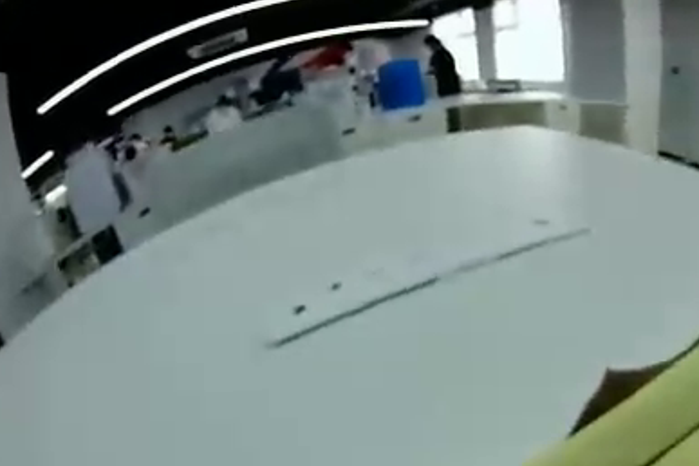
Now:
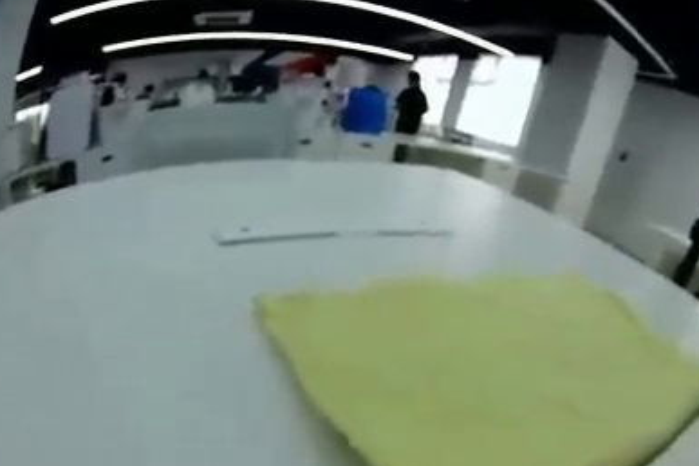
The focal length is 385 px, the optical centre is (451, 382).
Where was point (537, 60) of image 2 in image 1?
out of view
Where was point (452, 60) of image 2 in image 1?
[468, 13]
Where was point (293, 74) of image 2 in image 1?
[313, 71]
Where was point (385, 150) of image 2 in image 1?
[436, 119]
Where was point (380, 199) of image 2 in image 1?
[471, 190]
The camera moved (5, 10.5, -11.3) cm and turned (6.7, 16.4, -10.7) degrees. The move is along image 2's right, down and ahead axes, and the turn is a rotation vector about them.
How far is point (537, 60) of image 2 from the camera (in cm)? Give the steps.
Match in image 1: out of view, so can't triangulate
Depth ≈ 381.4 cm
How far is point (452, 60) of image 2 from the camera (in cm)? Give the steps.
Match in image 1: (468, 13)
Lens distortion: too large to triangulate
Depth ≈ 460.9 cm
